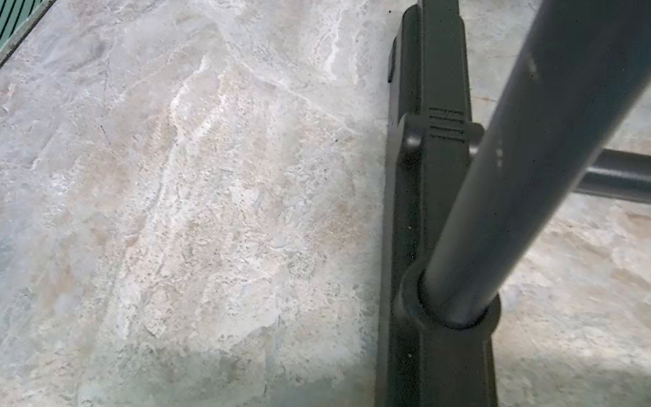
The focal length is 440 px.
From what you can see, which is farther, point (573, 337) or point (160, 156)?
point (160, 156)

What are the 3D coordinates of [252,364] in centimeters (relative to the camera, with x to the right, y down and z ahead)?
(-2.9, 6.0, 16.9)

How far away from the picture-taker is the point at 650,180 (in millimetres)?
223

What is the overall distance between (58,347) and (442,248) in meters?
0.152

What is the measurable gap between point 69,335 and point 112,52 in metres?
0.177

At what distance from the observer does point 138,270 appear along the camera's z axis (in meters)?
0.191

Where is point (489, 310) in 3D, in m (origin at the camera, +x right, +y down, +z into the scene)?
(0.053, 0.033, 0.145)

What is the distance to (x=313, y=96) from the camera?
263 mm

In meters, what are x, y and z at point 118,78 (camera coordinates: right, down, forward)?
(-0.125, -0.069, 0.264)

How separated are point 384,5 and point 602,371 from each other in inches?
9.92

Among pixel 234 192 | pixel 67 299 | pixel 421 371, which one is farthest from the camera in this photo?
pixel 234 192

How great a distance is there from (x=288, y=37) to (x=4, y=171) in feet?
0.593

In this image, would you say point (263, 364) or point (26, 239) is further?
point (26, 239)

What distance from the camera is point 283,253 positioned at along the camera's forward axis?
199 mm

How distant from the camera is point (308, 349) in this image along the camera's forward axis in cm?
17.4

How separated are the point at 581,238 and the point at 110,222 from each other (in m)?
0.224

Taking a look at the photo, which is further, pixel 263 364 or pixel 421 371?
pixel 263 364

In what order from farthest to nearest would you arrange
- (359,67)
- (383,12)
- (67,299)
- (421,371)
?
(383,12)
(359,67)
(67,299)
(421,371)

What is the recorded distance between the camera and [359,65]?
28.1 cm

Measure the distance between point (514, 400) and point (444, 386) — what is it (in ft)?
0.178

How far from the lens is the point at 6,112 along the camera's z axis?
0.242m

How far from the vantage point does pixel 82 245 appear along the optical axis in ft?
0.646

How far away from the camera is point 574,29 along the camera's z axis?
3.01 inches
